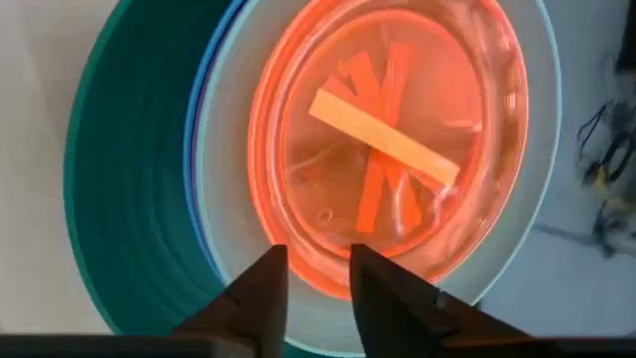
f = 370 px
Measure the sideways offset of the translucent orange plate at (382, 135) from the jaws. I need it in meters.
I need to move sideways to line up with the translucent orange plate at (382, 135), and the move is 0.039m right.

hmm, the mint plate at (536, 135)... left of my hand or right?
To reach the mint plate at (536, 135), the hand has to go right.

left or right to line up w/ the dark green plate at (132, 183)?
Relative to my fingers, the dark green plate at (132, 183) is on my left.

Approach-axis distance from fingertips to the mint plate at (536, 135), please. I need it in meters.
The approach depth from the fingertips to the mint plate at (536, 135) is about 0.101m.

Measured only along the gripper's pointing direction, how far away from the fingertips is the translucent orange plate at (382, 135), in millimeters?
For the fingertips to be even with the translucent orange plate at (382, 135), the arm must advance 85mm.

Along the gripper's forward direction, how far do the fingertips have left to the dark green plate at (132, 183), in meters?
Counting only the direction the gripper points, the dark green plate at (132, 183) is ahead of the jaw tips by 0.055m.

